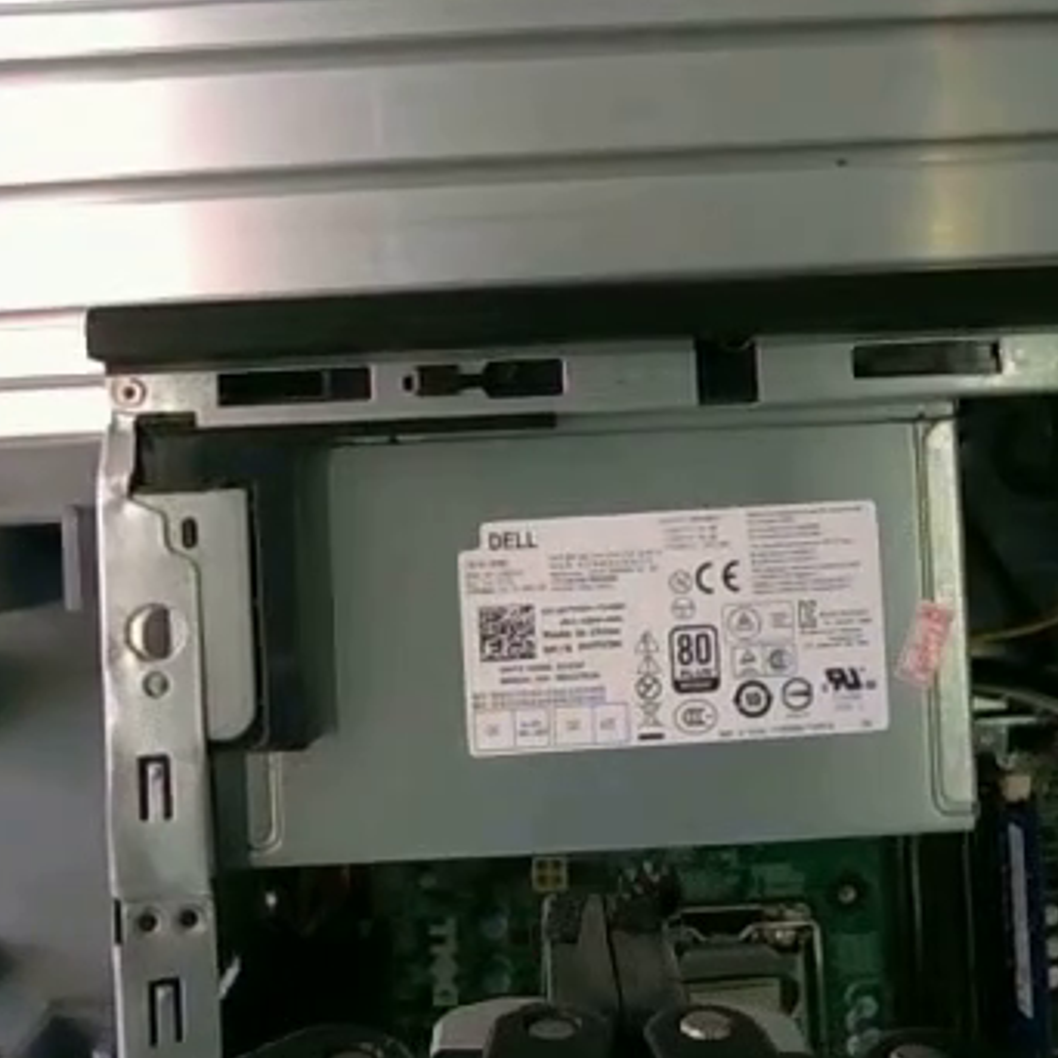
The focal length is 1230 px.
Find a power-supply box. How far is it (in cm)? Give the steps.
Pixel: (629, 632)
Edge pixels: (332, 650), (919, 622)
Apparent span = √((919 - 332)² + (650 - 622)²) = 588 px
Real span ≈ 10.7 cm
Distance = focal length · real span / apparent span = 1230 · 10.7 / 588 = 22.4 cm
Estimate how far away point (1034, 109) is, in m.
0.387
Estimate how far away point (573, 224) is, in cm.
38.4
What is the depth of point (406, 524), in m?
0.222
